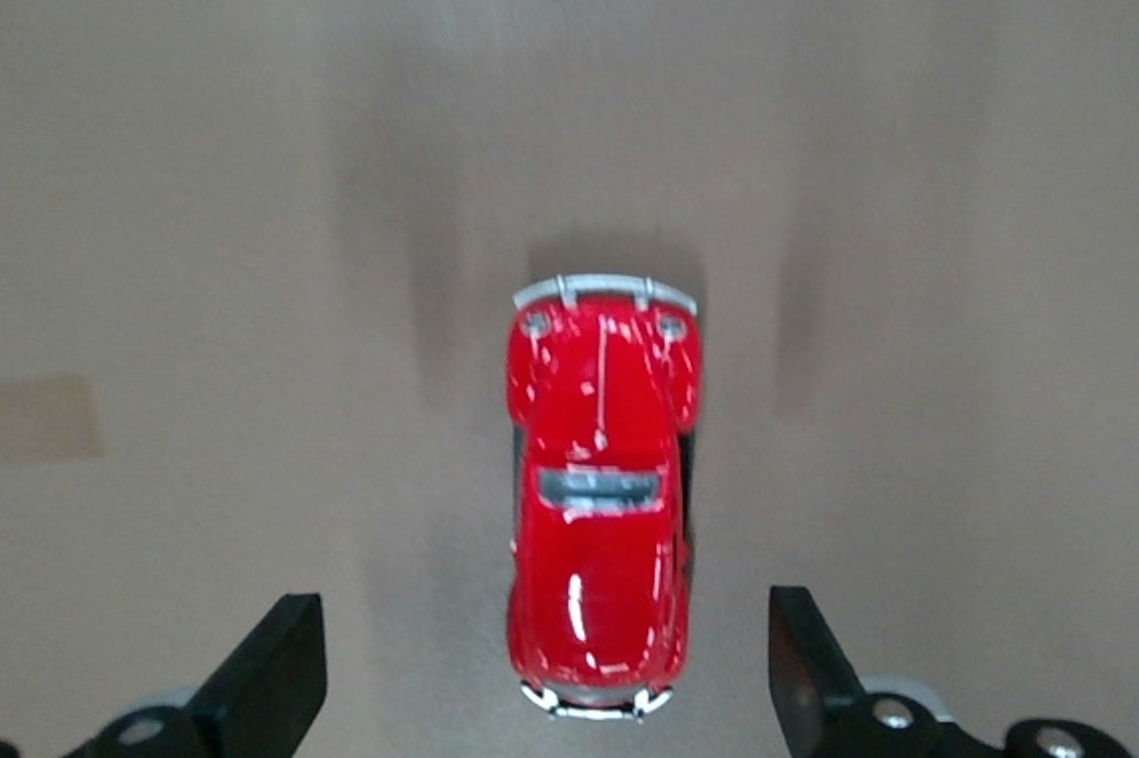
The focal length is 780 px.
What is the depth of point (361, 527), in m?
0.20
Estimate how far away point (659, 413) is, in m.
0.17
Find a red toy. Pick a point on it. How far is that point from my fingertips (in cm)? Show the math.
Where the fingertips would meet: pixel (550, 607), depth: about 16.4 cm
Red toy: pixel (603, 347), depth: about 17.1 cm
Forward = object depth - fingertip depth = 17.1 - 16.4 = 0.7 cm
Right of the fingertips: about 1.1 cm
Down from the fingertips: about -5.5 cm
Distance = sqrt(forward^2 + right^2 + down^2) = sqrt(0.7^2 + 1.1^2 + (-5.5)^2) = 5.7 cm
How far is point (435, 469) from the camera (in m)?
0.20
